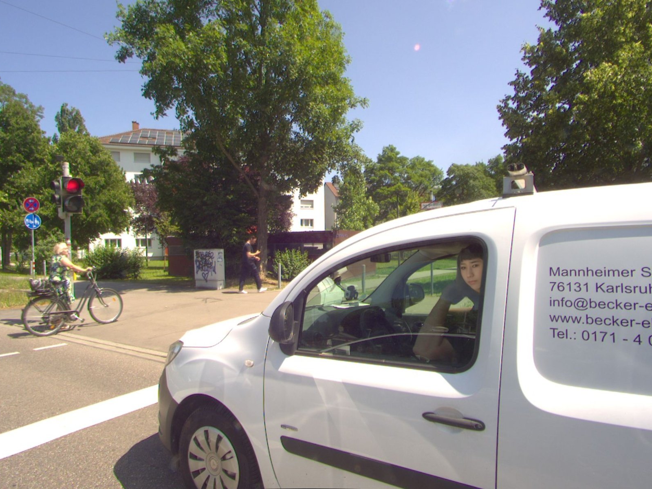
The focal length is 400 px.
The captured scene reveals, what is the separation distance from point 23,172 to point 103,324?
30.5m

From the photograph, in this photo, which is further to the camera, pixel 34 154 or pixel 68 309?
pixel 34 154

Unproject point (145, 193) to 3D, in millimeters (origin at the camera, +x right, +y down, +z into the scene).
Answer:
(-16507, -4480, 35843)

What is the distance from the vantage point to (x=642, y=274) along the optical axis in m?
1.42

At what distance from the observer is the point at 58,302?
750 cm

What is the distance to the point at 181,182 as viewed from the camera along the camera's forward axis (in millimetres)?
15973

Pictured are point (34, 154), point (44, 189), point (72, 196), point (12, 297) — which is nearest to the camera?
point (72, 196)

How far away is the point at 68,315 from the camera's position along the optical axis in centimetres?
755

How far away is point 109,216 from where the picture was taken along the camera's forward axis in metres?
28.8

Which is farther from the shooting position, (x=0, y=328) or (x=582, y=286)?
(x=0, y=328)

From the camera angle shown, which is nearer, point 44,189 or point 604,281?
point 604,281

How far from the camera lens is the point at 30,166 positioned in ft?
106

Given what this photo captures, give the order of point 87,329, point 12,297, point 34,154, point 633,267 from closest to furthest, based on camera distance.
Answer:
1. point 633,267
2. point 87,329
3. point 12,297
4. point 34,154

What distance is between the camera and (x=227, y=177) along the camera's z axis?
15373 mm

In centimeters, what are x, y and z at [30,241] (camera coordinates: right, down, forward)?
(-2217, -24, 2901)

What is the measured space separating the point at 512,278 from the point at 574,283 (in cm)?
20

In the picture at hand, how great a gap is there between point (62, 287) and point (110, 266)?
12740 mm

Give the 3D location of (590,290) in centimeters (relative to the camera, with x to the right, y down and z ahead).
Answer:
(93, 16, 145)

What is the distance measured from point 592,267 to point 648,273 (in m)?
0.16

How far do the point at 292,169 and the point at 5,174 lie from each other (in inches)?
1179

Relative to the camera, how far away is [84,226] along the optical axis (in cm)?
2846

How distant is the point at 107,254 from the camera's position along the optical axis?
1912 centimetres

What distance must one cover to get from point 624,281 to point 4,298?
13913 mm
